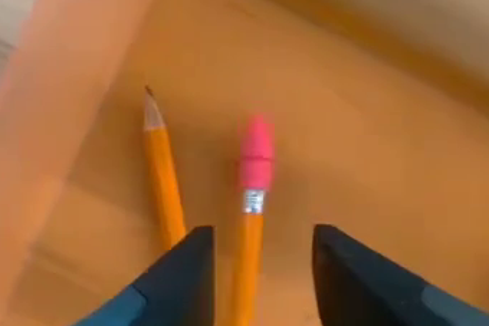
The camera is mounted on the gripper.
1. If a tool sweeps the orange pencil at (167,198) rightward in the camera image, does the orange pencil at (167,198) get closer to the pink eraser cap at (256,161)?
yes
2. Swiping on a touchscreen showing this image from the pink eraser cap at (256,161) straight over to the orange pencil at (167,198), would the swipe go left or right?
left
